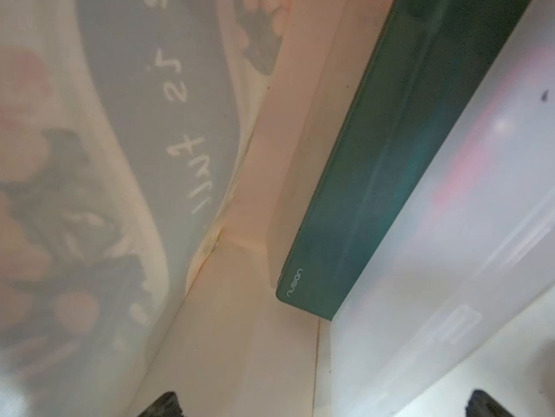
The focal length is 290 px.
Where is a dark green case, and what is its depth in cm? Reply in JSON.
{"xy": [446, 30], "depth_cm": 12.3}
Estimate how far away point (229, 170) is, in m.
0.160
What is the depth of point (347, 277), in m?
0.195
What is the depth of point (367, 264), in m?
0.188
